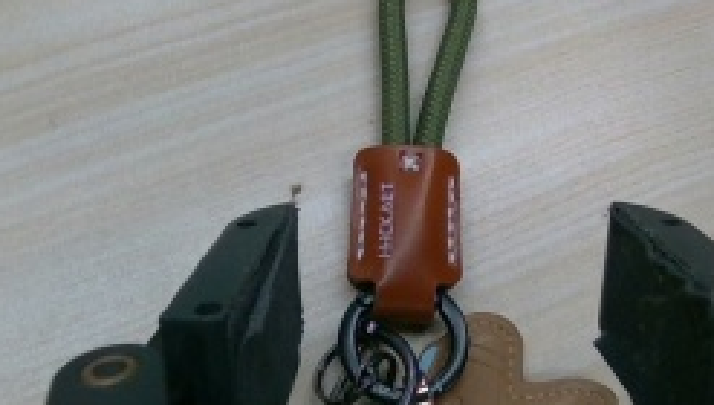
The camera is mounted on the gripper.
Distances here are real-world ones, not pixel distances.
- Length of the straight line joining point [458, 41] and point [91, 79]?
- Close to 9.2 centimeters.
- Can you tell how far point [44, 143] is from the camera?
- 15.2 centimeters.
- Give me the depth of point [594, 235].
- I'd estimate 15.4 centimeters.
- From this vantage point, how far off is point [91, 79]?
- Somewhere near 15.8 centimeters.
- Does the gap between the lens and point [302, 44] exceed 9 centimeters? True or false?
- True
- How far does the camera sit from point [469, 186]?
- Looks like 15.6 centimeters.
- What's the depth of point [484, 91] in this frame?
- Maybe 16.6 centimeters.
